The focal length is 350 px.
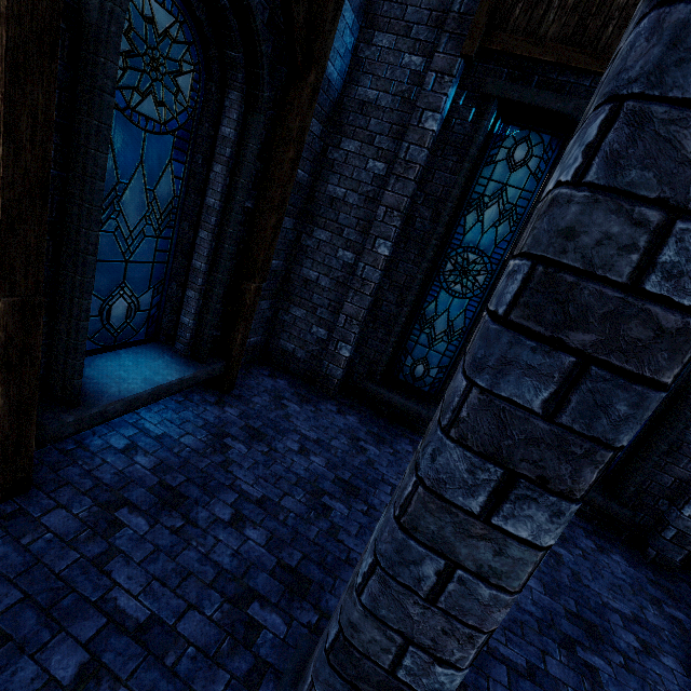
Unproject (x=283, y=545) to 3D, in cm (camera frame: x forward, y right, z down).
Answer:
(346, -62, 201)

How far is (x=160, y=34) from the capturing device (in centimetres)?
324

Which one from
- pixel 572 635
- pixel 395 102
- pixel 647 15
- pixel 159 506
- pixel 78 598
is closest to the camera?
pixel 647 15

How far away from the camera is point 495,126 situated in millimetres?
5336

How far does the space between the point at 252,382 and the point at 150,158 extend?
144 inches

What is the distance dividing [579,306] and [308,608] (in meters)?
3.30

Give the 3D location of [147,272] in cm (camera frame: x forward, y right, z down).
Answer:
(424, -243, -89)

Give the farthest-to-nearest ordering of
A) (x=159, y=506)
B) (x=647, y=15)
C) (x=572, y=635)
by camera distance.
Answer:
(x=572, y=635) > (x=159, y=506) > (x=647, y=15)

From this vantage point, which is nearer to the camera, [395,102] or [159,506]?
[159,506]

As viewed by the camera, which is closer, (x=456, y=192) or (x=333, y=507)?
(x=333, y=507)

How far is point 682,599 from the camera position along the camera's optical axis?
4816 mm

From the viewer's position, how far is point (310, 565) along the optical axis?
337 centimetres

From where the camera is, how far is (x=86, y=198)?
2.69 m

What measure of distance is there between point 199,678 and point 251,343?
4803 millimetres

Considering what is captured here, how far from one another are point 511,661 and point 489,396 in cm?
365

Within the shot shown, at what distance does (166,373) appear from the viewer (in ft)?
14.4

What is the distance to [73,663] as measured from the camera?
2.20 metres

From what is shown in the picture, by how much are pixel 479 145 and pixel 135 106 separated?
457cm

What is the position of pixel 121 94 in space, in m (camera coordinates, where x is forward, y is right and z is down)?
(3.17, -2.05, -2.30)

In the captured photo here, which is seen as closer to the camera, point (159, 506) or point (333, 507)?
point (159, 506)

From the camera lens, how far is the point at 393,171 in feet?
18.1

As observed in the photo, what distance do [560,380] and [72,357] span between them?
376 centimetres

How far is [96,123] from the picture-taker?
8.28 feet
